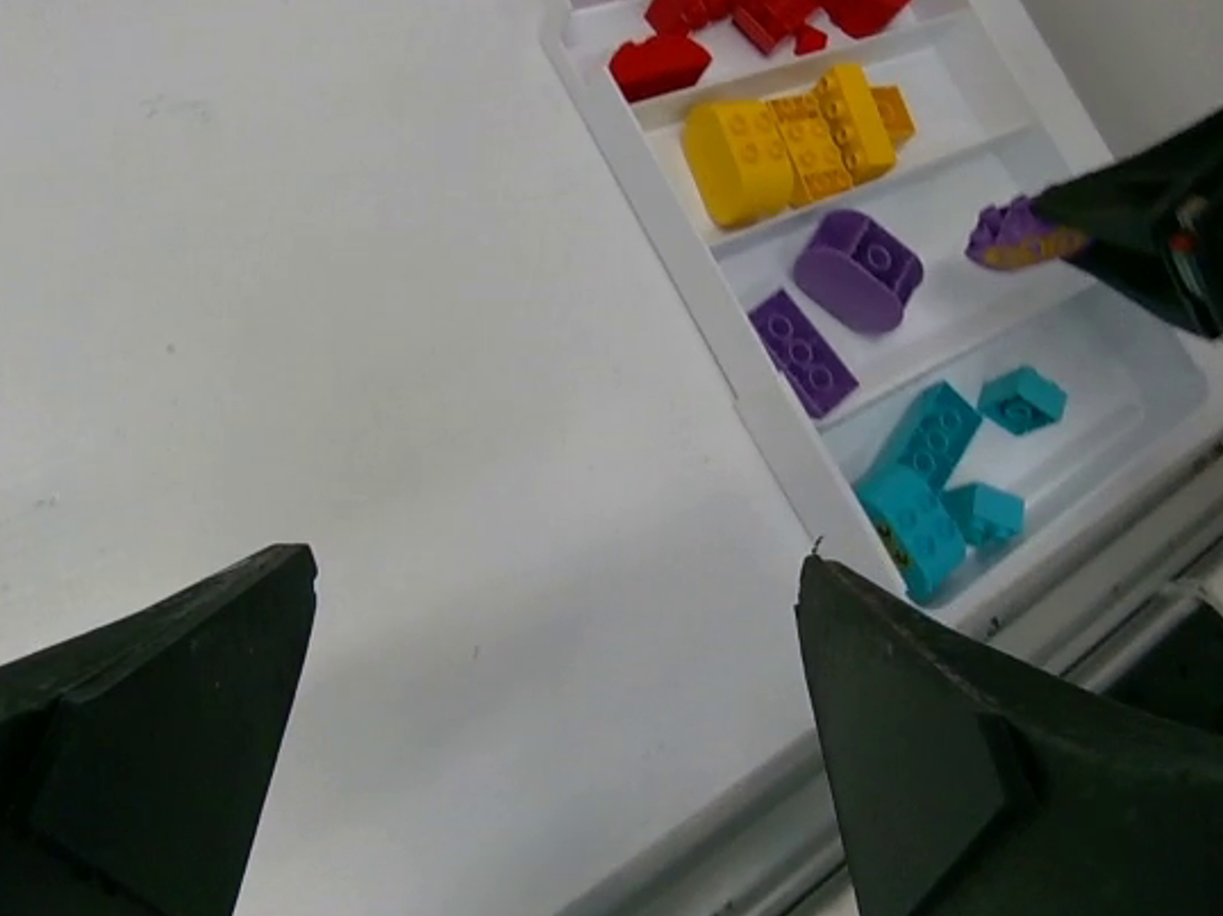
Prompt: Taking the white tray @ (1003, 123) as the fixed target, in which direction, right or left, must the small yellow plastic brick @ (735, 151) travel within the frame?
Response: Right.

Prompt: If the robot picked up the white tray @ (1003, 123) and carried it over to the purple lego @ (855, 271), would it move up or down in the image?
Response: Down.

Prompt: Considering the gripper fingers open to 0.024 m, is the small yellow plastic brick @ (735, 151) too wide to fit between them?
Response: Yep.

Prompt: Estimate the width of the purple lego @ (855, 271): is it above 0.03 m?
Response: Yep.

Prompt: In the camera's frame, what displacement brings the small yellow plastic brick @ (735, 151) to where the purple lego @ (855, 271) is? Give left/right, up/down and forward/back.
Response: Right: 0.061 m, down: 0.058 m and forward: 0.004 m.

